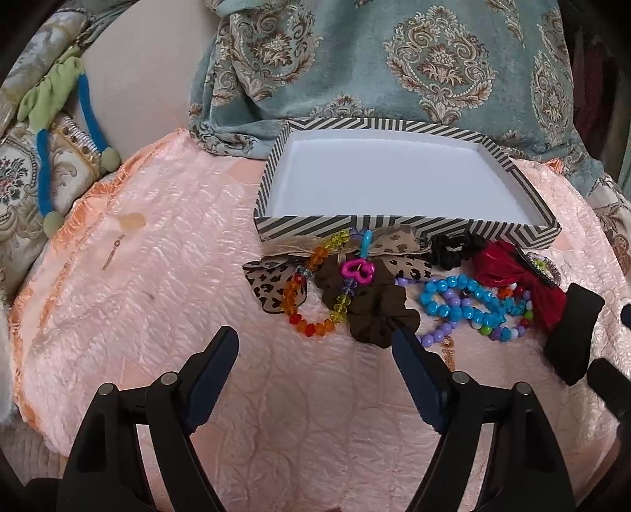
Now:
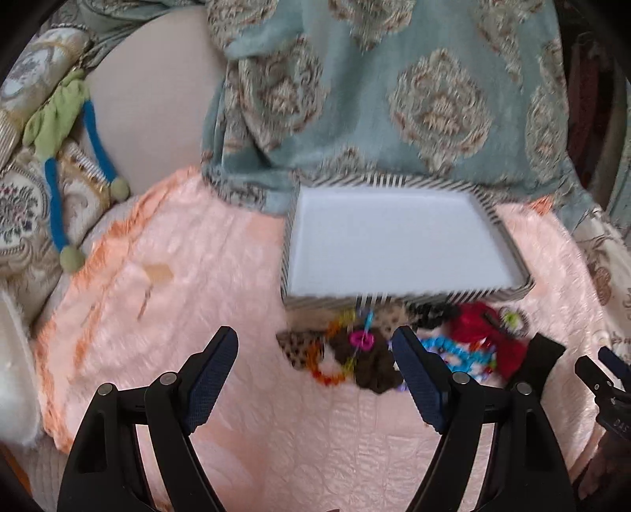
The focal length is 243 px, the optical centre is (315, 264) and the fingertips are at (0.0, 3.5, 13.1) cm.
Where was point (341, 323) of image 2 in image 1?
[329, 247]
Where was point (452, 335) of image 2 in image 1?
[476, 276]
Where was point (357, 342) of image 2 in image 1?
[351, 273]
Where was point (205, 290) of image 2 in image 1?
[172, 227]
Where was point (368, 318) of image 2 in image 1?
[365, 238]
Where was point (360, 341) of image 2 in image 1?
[356, 272]
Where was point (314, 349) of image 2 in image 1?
[292, 286]
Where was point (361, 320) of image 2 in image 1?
[357, 244]
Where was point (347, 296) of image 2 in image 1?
[338, 216]
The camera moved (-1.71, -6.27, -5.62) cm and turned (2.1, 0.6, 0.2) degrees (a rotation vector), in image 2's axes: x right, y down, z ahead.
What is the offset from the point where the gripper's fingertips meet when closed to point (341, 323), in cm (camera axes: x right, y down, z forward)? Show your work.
Match in image 1: (329, 247)
Lens distortion: small
Corrected for the turn = (329, 247) rotated by (-2.1, -0.6, -0.2) degrees = (326, 256)
Parallax in y = 256 - 323 = -67 px
Pixels from centre = 256 - 264 = -8 px
Depth = (focal length * move down - pixels from centre * move ahead) / parallax = (243 * (-6.27) - (-8) * (-5.62)) / (-67) = (-1523.61 - 44.96) / (-67) = -1568.57 / (-67) = 23.4 cm
Right of the camera = (x - centre x) * depth / focal length = (341 - 315) * 23.4 / 243 = 2.5 cm
Down from the camera = (y - centre y) * depth / focal length = (323 - 264) * 23.4 / 243 = 5.7 cm
From the fingertips = (right, down, depth) - fingertips = (2.5, 5.7, 23.4) - (0.0, 3.5, 13.1) = (2.5, 2.2, 10.3) cm
If I closed now, would that point be between the fingertips? no
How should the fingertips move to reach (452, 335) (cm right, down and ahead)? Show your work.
Match in image 1: (476, 276)
Lens distortion: too large to triangulate
Depth by eye ≈ 22.2 cm
Right of the camera ≈ 14.5 cm
Down from the camera ≈ 7.6 cm
From the fingertips = (right, down, depth) - fingertips = (14.5, 7.6, 22.2) - (0.0, 3.5, 13.1) = (14.5, 4.1, 9.1) cm
If I closed now, would that point be between the fingertips? no
